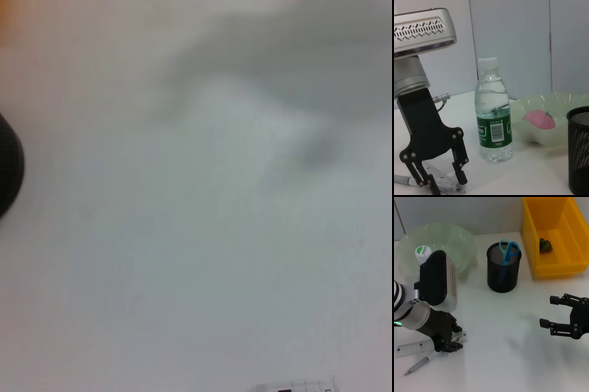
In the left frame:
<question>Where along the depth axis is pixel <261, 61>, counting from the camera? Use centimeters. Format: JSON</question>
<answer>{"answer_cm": 27}</answer>
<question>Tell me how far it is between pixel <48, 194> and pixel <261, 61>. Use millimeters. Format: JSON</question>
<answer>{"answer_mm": 130}</answer>
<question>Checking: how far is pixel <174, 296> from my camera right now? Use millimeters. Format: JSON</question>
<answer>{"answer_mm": 215}</answer>
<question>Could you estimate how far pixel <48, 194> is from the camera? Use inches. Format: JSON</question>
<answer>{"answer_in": 9}</answer>
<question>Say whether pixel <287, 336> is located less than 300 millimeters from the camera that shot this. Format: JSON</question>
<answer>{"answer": true}</answer>
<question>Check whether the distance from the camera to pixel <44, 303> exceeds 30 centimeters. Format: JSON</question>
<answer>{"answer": false}</answer>
